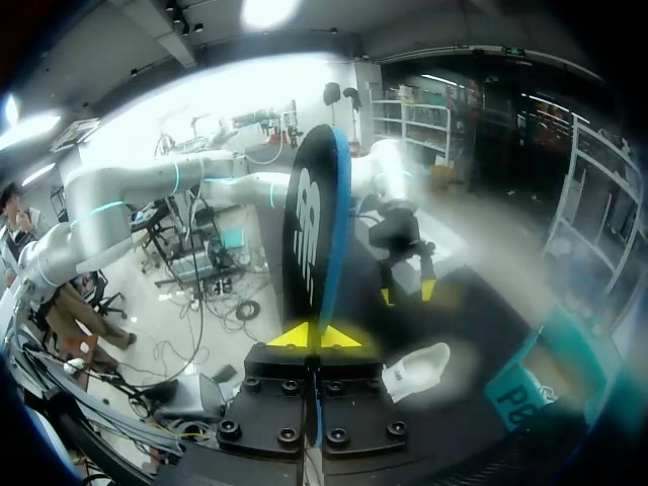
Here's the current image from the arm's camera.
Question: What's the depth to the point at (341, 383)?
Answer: 6.7 centimetres.

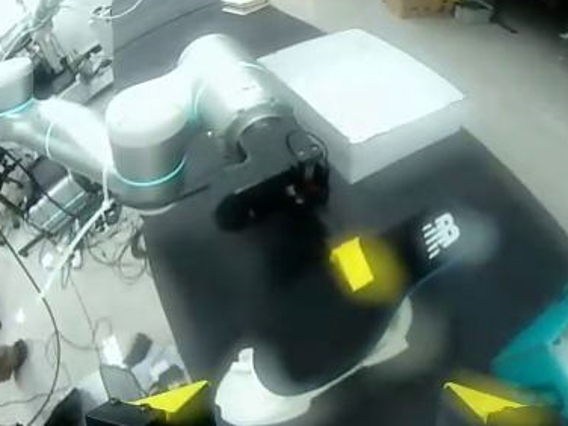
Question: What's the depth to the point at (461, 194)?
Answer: 51.9 centimetres.

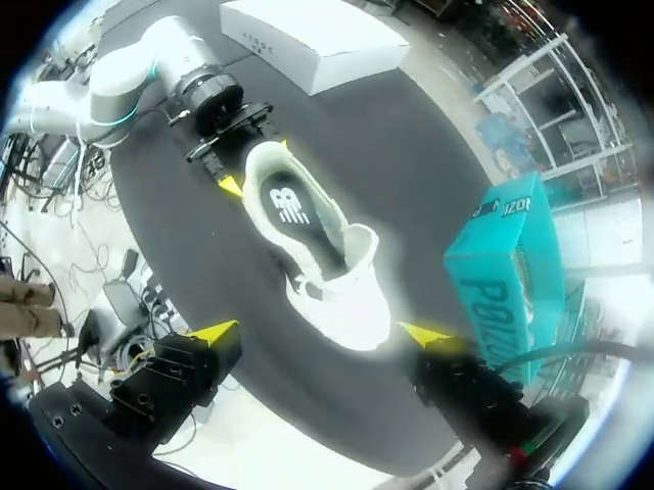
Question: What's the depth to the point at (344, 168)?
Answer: 33.1 centimetres.

